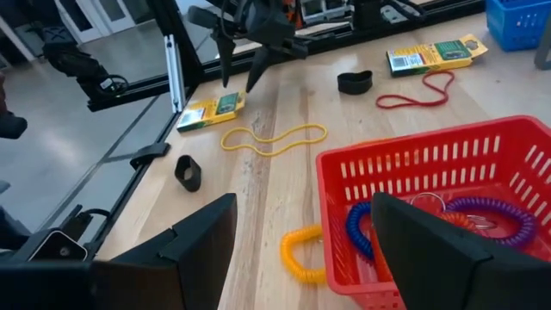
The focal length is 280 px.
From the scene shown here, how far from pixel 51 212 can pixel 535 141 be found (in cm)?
245.7

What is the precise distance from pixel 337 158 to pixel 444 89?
0.709 ft

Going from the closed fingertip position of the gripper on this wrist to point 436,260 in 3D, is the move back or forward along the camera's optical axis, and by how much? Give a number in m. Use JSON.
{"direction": "back", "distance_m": 0.040}

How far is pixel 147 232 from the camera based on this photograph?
0.30m

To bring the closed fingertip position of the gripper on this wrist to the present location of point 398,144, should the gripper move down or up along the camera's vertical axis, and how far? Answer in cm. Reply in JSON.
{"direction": "up", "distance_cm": 2.8}

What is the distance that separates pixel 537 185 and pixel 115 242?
1.230 feet

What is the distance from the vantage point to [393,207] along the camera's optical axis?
0.09 meters

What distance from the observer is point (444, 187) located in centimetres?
22.9

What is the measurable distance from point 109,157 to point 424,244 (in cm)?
264.0

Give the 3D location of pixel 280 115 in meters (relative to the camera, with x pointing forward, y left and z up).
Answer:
(0.403, -0.005, 0.058)

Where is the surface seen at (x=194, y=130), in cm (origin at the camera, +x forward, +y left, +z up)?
(44.3, 13.2, 4.1)

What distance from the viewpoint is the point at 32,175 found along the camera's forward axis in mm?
2429

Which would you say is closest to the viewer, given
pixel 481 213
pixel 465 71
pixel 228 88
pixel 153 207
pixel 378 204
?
pixel 378 204

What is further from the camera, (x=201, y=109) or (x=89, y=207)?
(x=89, y=207)

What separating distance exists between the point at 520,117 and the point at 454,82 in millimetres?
176

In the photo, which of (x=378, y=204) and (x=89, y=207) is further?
(x=89, y=207)

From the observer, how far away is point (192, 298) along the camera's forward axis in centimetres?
6.6

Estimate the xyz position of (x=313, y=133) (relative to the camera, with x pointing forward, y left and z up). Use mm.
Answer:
(347, -46, 28)

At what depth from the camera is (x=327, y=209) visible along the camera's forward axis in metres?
0.18

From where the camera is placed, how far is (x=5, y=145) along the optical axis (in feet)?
10.52

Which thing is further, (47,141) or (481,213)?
(47,141)

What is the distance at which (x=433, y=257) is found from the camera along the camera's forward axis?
70 mm

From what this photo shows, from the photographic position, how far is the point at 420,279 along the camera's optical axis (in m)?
0.08

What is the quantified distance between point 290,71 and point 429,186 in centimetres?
35.3

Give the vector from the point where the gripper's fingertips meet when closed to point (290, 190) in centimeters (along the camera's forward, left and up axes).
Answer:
(17.6, -0.3, -1.7)

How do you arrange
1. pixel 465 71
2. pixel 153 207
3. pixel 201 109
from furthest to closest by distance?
pixel 201 109
pixel 465 71
pixel 153 207

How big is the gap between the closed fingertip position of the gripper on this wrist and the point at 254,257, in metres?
0.15
